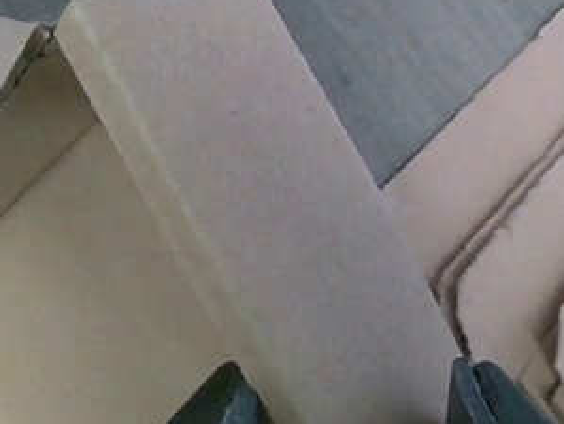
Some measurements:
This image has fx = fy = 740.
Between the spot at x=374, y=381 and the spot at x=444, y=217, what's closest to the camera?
In this photo, of the spot at x=374, y=381 and the spot at x=444, y=217, the one closer to the camera is the spot at x=374, y=381.
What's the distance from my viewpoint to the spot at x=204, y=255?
Measured from the camera, the spot at x=204, y=255 is 0.088m away.
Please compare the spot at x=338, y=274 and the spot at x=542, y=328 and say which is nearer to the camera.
Between the spot at x=338, y=274 and the spot at x=542, y=328, the lens is nearest to the spot at x=338, y=274.
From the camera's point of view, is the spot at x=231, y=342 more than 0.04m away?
Yep.
